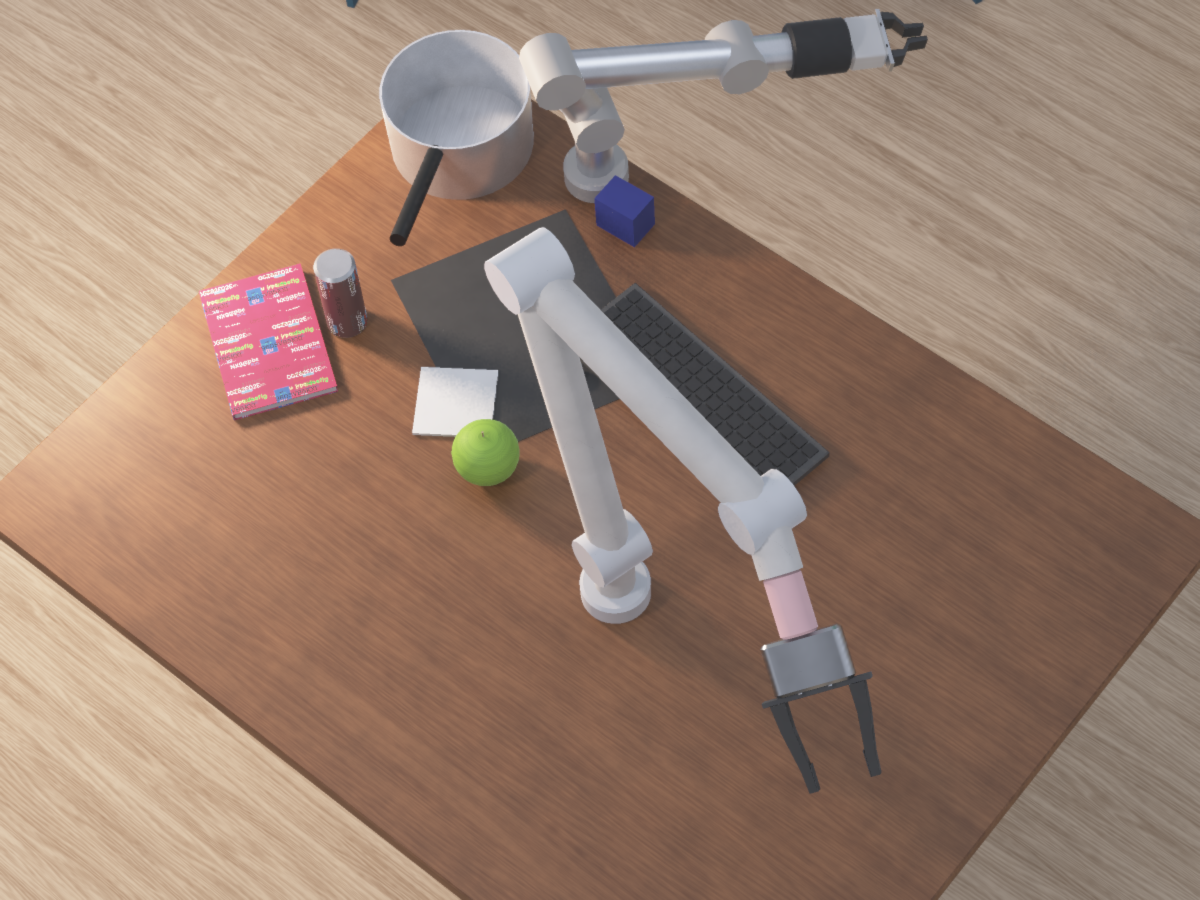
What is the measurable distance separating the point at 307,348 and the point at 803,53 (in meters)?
0.753

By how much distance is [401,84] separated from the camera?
353.8cm

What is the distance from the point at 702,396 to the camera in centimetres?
331.2

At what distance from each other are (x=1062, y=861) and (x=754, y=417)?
101.8 centimetres

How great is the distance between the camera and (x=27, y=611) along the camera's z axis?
4193 millimetres

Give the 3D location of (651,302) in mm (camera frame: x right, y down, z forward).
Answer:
(67, -191, 3392)

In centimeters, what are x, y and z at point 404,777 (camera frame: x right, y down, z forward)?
(-23.0, 38.6, 308.1)

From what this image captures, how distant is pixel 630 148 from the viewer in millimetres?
4614

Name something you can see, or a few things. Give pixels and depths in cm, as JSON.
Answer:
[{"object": "can", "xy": [340, 292], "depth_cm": 331.0}, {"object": "tile", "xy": [453, 399], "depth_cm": 334.1}]

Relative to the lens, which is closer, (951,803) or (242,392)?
(951,803)

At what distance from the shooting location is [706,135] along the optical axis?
4.621 metres

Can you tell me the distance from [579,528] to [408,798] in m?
0.409

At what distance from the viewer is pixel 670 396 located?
2781 mm

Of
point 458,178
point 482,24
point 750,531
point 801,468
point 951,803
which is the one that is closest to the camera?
point 750,531

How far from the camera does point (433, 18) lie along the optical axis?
4787 millimetres

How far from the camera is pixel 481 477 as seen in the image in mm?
3230

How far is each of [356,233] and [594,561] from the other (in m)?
0.683

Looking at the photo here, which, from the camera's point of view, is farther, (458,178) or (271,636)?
(458,178)
